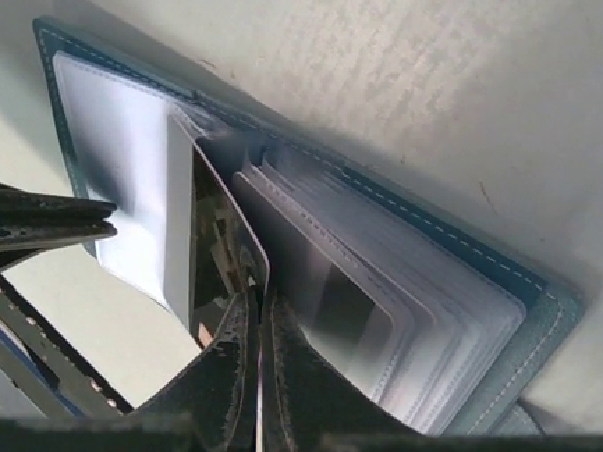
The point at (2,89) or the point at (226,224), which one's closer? the point at (226,224)
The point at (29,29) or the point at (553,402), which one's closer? the point at (553,402)
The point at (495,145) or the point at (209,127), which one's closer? the point at (495,145)
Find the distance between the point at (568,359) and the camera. 134 mm
